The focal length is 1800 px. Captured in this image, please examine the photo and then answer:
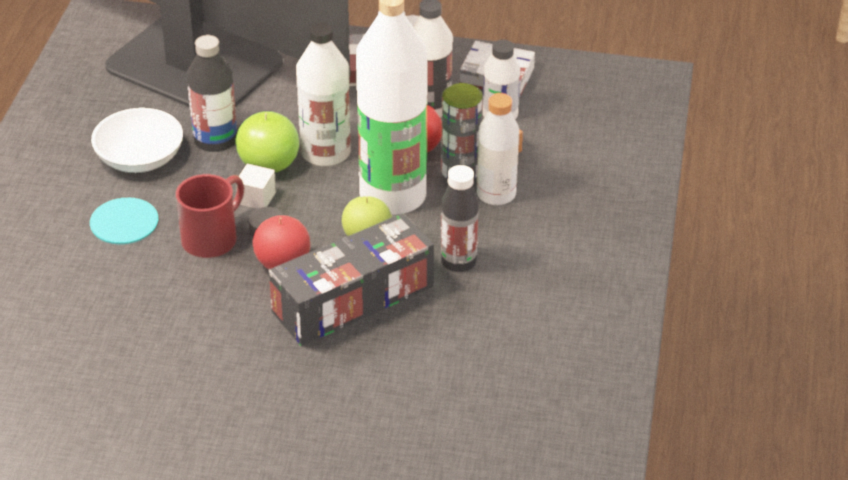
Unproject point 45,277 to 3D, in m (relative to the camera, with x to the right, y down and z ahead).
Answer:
(-0.480, 0.048, 2.283)

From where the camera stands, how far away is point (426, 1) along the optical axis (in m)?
2.44

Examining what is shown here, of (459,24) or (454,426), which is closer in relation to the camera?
(454,426)

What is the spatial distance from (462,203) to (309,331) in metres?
0.25

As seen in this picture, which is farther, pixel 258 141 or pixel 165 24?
pixel 165 24

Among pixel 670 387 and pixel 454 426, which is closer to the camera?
pixel 454 426

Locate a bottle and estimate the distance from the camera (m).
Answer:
(212, 98), 2.410 m

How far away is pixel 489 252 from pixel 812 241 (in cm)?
146.8

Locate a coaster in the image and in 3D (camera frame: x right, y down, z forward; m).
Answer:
(124,221), at (-0.392, -0.024, 2.357)

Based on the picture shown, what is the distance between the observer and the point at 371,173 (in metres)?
2.34

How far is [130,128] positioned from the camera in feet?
8.16

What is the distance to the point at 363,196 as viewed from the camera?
2319 mm

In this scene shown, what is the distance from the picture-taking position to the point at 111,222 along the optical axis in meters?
2.36

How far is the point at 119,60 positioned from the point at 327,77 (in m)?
0.41

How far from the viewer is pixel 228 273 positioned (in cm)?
229.0

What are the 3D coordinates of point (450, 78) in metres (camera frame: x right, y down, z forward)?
(0.037, -0.225, 2.508)

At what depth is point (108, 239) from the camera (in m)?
2.33

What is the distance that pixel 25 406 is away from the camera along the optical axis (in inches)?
83.37

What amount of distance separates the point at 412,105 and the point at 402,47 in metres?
0.09
